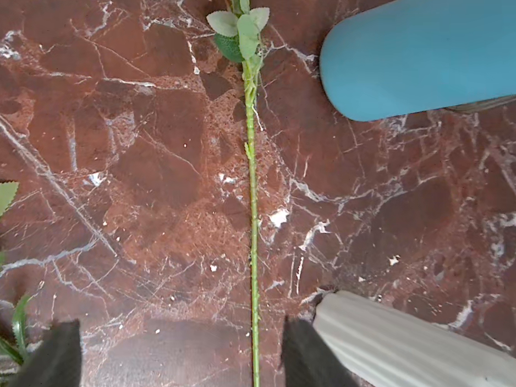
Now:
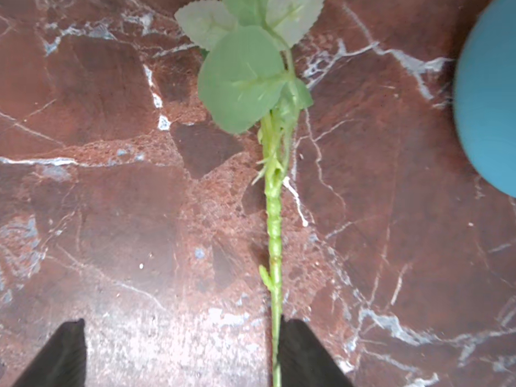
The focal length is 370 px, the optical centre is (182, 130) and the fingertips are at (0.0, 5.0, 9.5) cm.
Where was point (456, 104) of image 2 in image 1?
[322, 76]
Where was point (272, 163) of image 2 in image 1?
[250, 86]
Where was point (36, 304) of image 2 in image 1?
[131, 163]
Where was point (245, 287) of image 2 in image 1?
[235, 162]
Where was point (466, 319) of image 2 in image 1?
[338, 188]
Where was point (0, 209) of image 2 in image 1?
[116, 107]
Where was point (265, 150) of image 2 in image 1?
[247, 83]
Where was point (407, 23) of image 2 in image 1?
[298, 38]
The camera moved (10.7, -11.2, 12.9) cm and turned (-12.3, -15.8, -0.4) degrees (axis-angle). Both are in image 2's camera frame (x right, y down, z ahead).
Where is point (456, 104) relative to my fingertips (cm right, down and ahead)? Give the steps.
Match in image 1: (322, 76)
Lens distortion: small
Without the rotation = (322, 76) rotated by (12.3, 15.8, 0.4) degrees = (472, -25)
Parallax in y = -25 - 104 = -129 px
Pixels from centre = -25 - 130 = -155 px
Depth = (focal length * move down - pixels from centre * move ahead) / parallax = (370 * (-11.2) - (-155) * 12.9) / (-129) = (-4144 - (-1999.5)) / (-129) = -2144.5 / (-129) = 16.6 cm
Right of the camera = (x - centre x) * depth / focal length = (456 - 182) * 16.6 / 370 = 12.3 cm
Down from the camera = (y - centre y) * depth / focal length = (104 - 130) * 16.6 / 370 = -1.2 cm
From the fingertips = (right, down, depth) - fingertips = (12.3, -1.2, 16.6) - (0.0, 5.0, 9.5) = (12.3, -6.2, 7.1) cm
If I closed now, would that point be between the fingertips? no
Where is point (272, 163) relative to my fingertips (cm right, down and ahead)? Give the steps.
Match in image 1: (250, 86)
Lens distortion: small
Without the rotation = (250, 86) rotated by (12.3, 15.8, 0.4) degrees = (372, -6)
Parallax in y = -6 - 163 = -169 px
Pixels from centre = -6 - 130 = -136 px
Depth = (focal length * move down - pixels from centre * move ahead) / parallax = (370 * (-11.2) - (-136) * 12.9) / (-169) = (-4144 - (-1754.4)) / (-169) = -2389.6 / (-169) = 14.1 cm
Right of the camera = (x - centre x) * depth / focal length = (272 - 182) * 14.1 / 370 = 3.4 cm
Down from the camera = (y - centre y) * depth / focal length = (163 - 130) * 14.1 / 370 = 1.3 cm
From the fingertips = (right, down, depth) - fingertips = (3.4, 1.3, 14.1) - (0.0, 5.0, 9.5) = (3.4, -3.7, 4.6) cm
If I closed now, would that point be between the fingertips? no
